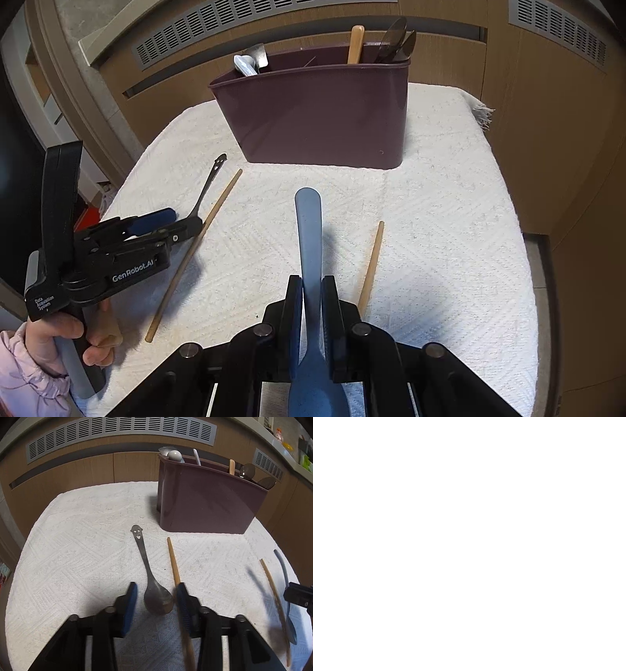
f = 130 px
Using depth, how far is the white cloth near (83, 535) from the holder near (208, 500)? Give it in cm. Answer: 18.7 centimetres.
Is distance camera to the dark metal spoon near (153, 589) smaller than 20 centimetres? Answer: Yes.
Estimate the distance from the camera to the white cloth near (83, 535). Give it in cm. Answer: 17.3 centimetres.
